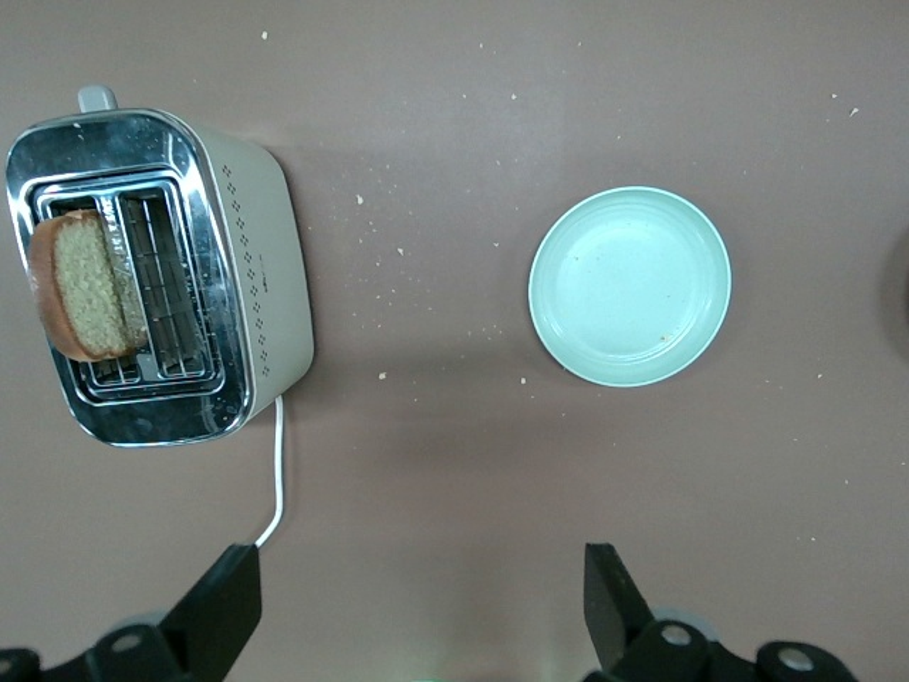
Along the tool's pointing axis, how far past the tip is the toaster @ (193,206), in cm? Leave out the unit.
23.5
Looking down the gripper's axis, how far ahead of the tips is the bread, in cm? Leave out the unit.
21.5
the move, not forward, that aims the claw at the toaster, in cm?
left: 17.7, then up: 14.1
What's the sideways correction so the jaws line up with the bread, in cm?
left: 24.9
